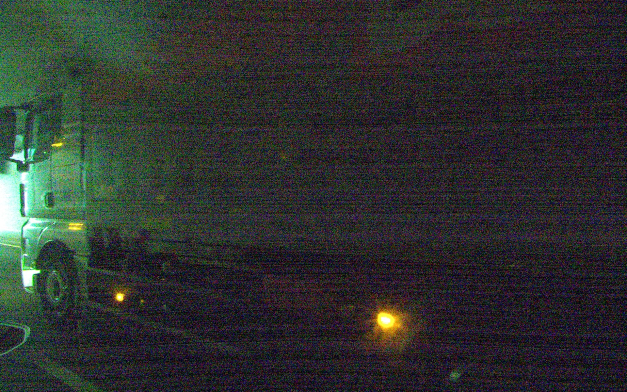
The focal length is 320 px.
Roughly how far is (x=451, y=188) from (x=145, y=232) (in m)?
2.63

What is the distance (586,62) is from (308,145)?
1346mm

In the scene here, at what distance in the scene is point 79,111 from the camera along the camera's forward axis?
12.1 feet

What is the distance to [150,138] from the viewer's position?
2.81 m

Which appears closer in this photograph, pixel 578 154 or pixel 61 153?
pixel 578 154

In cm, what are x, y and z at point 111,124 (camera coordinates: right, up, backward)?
(-200, 73, -317)

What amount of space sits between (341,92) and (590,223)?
4.13ft

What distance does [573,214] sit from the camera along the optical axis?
1298 millimetres

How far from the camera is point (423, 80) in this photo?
163cm

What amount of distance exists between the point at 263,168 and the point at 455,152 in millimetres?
1200

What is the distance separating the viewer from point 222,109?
2.39m

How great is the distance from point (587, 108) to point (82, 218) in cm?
426

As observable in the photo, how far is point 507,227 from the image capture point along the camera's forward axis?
1.37 metres

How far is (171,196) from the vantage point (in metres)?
2.64

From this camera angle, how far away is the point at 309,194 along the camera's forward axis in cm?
191

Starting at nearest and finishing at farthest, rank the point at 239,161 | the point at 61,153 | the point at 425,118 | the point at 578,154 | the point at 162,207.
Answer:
the point at 578,154 < the point at 425,118 < the point at 239,161 < the point at 162,207 < the point at 61,153

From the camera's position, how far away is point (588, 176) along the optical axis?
1.30 meters

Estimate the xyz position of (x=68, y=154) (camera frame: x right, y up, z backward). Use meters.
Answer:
(-2.86, 0.54, -3.74)

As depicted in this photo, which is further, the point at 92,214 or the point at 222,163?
the point at 92,214

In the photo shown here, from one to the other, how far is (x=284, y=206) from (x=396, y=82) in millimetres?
974

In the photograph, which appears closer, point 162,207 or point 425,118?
point 425,118

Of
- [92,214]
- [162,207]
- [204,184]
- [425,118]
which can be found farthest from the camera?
[92,214]

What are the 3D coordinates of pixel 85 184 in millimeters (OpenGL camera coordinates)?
(-2448, 186, -3428)
